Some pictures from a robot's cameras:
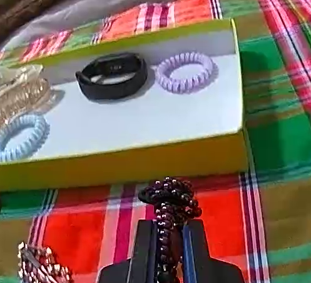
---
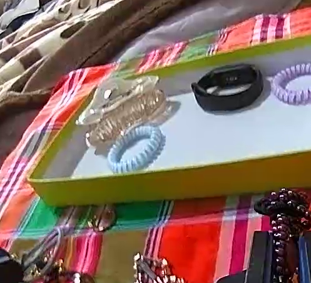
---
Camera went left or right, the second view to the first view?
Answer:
Right
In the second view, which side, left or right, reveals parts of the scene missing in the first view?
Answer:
Left
